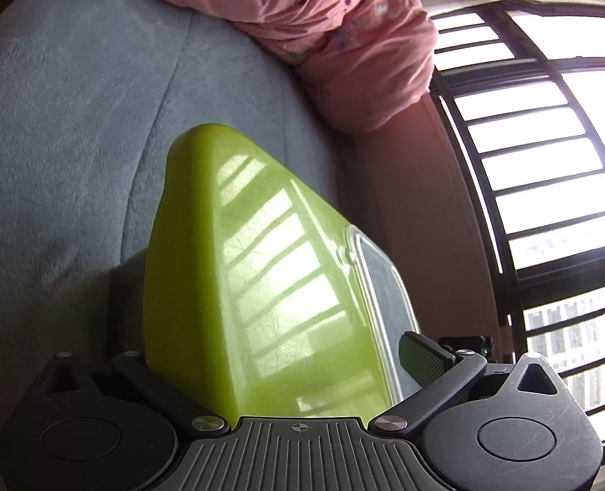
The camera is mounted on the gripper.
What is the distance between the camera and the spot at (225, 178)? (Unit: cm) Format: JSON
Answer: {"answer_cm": 12}
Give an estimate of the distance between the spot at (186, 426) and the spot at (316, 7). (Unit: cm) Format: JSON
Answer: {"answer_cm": 53}
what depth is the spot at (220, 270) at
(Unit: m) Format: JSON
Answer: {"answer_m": 0.10}
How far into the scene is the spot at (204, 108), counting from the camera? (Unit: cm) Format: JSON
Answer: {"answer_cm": 37}
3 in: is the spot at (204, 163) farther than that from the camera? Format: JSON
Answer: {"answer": true}
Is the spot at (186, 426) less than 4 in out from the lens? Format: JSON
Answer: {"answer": true}
